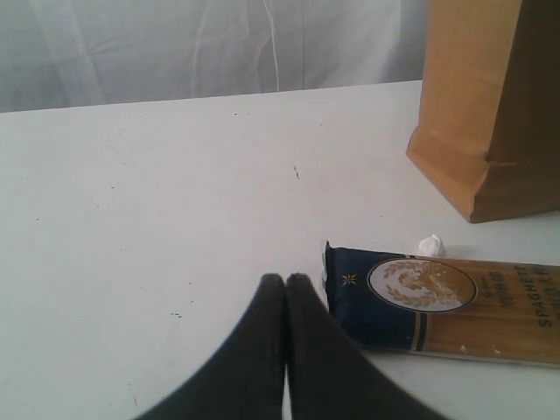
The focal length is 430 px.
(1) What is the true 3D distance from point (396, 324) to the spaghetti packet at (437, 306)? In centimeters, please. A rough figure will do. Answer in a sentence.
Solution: As the crow flies, point (396, 324) to the spaghetti packet at (437, 306) is 3 cm.
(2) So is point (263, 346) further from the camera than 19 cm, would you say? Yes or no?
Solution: no
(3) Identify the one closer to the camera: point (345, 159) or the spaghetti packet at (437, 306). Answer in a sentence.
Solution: Out of point (345, 159) and the spaghetti packet at (437, 306), closest to the camera is the spaghetti packet at (437, 306).
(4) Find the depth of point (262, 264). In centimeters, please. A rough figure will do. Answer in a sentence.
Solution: From where the picture was taken, point (262, 264) is about 37 cm away.
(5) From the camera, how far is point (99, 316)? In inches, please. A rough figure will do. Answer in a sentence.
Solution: From the viewpoint of this photo, point (99, 316) is 13 in away.
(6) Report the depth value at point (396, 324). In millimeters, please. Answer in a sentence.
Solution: Along the camera's viewing axis, point (396, 324) is 284 mm out.
